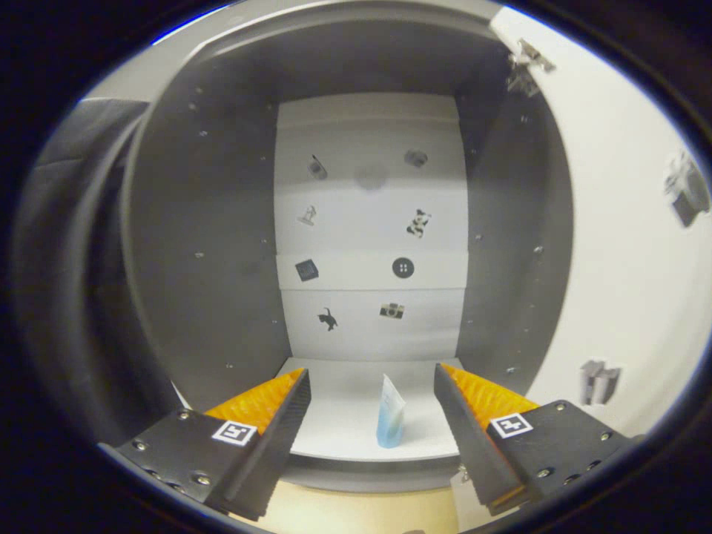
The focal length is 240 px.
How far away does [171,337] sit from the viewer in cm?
18.1

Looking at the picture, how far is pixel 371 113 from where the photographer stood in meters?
0.388

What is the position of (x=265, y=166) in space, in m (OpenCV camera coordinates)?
(-0.167, -0.210, 0.387)

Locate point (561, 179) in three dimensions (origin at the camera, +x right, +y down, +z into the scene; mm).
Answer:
(174, -91, 140)

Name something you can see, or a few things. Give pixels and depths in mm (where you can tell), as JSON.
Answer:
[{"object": "cabinet", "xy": [218, 245], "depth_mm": 276}, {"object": "small pale-blue squeeze tube", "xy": [391, 415]}]

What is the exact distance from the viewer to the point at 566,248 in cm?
14.8

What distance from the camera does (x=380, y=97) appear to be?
375 millimetres

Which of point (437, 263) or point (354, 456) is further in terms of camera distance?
point (437, 263)

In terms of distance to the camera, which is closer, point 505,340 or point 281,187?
point 505,340

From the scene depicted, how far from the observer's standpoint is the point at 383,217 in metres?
0.427

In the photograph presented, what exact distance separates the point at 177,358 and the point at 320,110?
526 millimetres

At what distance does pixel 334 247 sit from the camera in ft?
1.454

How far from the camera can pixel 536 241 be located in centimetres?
19.6

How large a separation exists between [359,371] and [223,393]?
259 millimetres

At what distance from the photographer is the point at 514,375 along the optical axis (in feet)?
0.703

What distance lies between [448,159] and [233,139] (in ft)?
1.215

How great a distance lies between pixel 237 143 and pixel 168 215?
182 millimetres

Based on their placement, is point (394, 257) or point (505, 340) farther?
point (394, 257)
